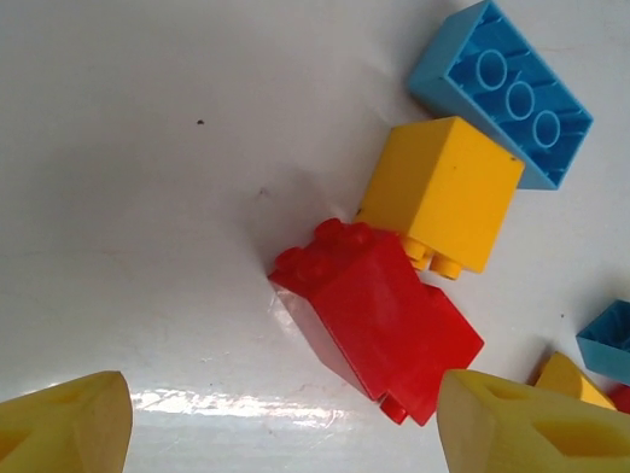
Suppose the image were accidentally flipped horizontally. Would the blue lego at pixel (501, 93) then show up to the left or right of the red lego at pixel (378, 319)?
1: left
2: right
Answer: 1: left
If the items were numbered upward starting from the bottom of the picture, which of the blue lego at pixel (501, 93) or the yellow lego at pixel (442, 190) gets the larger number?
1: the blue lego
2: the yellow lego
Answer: 1: the blue lego
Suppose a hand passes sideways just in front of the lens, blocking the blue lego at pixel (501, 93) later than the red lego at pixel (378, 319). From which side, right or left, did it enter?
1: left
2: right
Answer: 1: left
